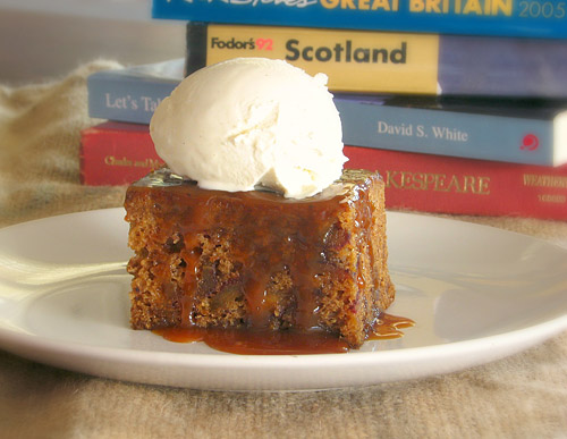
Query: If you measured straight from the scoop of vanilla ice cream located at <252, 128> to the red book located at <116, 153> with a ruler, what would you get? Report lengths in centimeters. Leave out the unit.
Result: 19.0
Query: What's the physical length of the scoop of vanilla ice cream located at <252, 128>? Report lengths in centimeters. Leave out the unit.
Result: 5.5
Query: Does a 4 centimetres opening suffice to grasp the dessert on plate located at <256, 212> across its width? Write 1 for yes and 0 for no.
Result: 0
